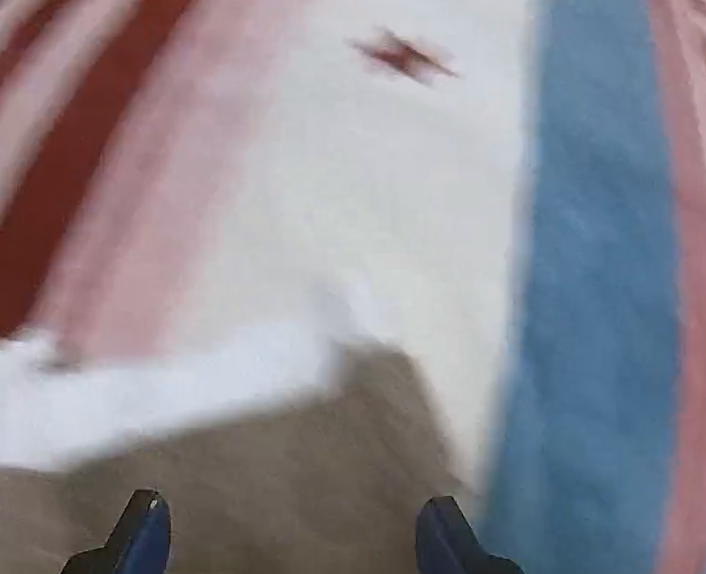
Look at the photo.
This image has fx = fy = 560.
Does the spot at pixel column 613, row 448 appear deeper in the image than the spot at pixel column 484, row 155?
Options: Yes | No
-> No
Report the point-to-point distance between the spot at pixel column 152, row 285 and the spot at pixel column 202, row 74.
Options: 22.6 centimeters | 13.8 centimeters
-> 13.8 centimeters
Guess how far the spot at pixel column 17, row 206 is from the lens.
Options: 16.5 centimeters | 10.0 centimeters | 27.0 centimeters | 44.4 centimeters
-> 27.0 centimeters
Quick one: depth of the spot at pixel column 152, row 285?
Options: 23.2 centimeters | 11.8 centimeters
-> 23.2 centimeters
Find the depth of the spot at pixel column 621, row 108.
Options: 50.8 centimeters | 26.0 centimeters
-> 26.0 centimeters
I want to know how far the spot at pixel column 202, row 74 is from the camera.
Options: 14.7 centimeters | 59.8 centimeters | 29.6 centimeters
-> 29.6 centimeters
